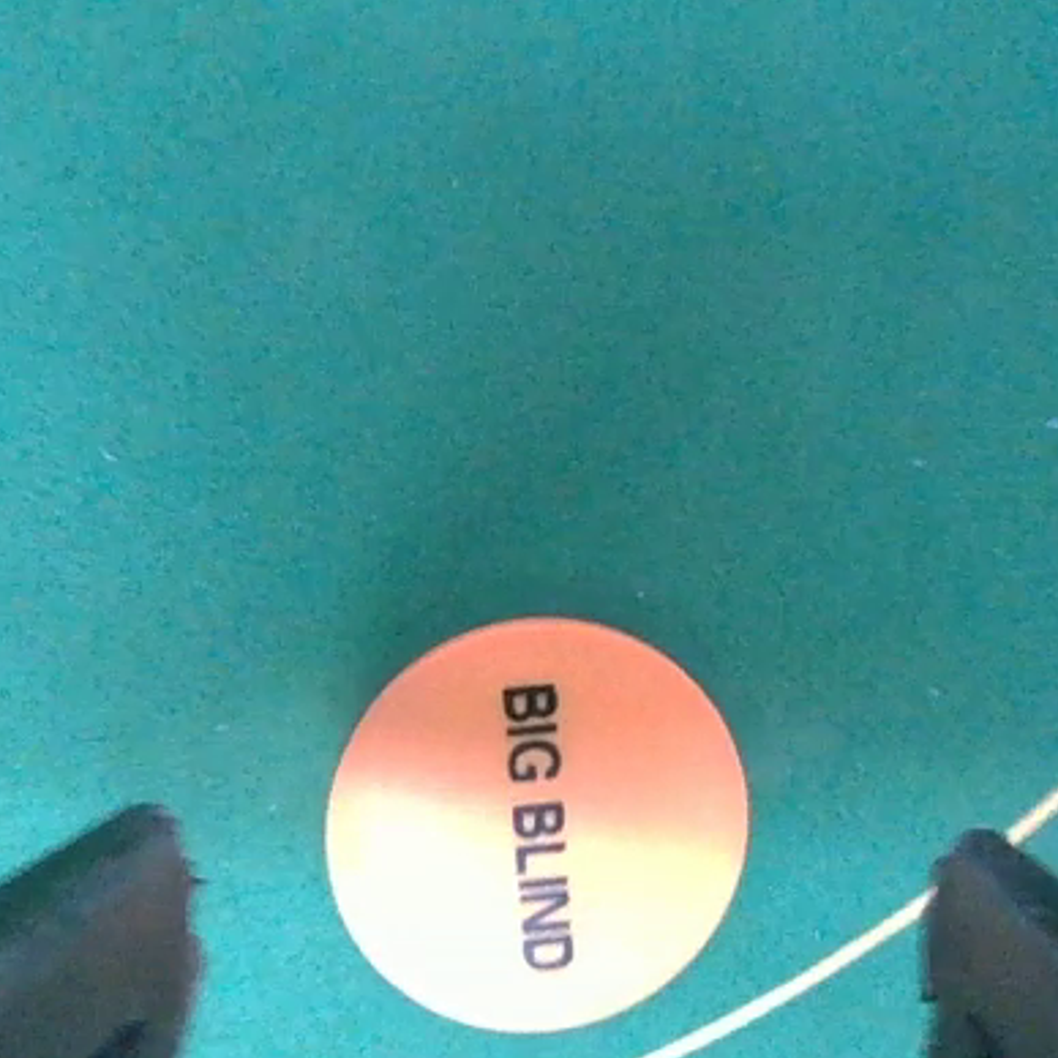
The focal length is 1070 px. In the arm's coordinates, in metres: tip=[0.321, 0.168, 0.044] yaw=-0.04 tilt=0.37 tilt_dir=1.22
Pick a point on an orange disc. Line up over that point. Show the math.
Orange disc: pixel (541, 805)
Going straight down, the gripper lands at: (544, 777)
Offset right in the image ~ 0.000 m
Offset up in the image ~ -0.004 m
Image right, in the arm's axes = (cos(yaw), sin(yaw)) = (cos(-0.04), sin(-0.04)) = (0.999, -0.040)
Image up, in the arm's axes = (-sin(yaw), cos(yaw)) = (0.040, 0.999)
Move = offset right * image right + offset up * image up = 0.000 * (0.999, -0.040) + (-0.004) * (0.040, 0.999) = (0.000, -0.004) m
Goal = tip + move = (0.321, 0.168) + (0.000, -0.004) = (0.321, 0.164) m
Distance to move = sqrt(0.000**2 + (-0.004)**2) = 0.004 m
Lined up before moving (within 0.02 m)? 0.004 < 0.02, so yes
